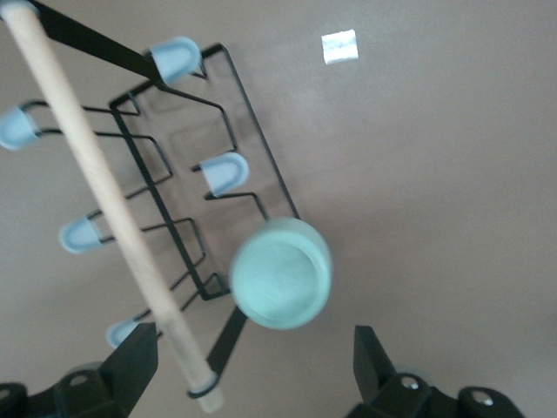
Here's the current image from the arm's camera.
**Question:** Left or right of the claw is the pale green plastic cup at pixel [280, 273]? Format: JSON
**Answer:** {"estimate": "right"}

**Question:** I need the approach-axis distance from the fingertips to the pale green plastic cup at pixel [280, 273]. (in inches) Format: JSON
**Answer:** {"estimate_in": 1.6}

